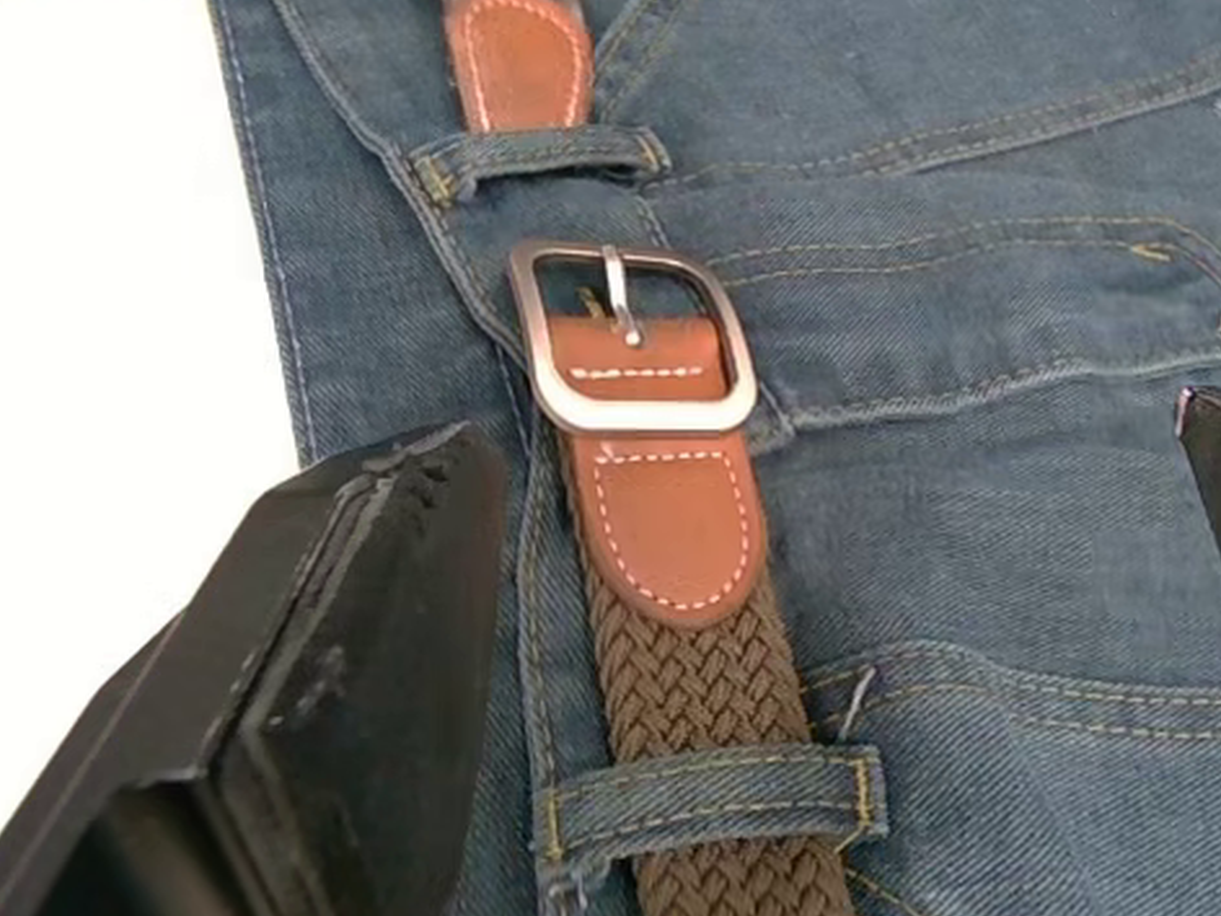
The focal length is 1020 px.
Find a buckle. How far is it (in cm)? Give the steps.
Location: (580, 412)
Endpoints: (526, 337), (743, 337)
Span in pixels = 743 - 526 = 217 px
Physical span ≈ 3.3 cm
Depth = focal length · physical span / span in pixels = 1020 · 3.3 / 217 = 15.5 cm
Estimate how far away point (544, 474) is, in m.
0.149
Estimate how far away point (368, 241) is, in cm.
17.5
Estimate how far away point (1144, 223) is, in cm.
21.9
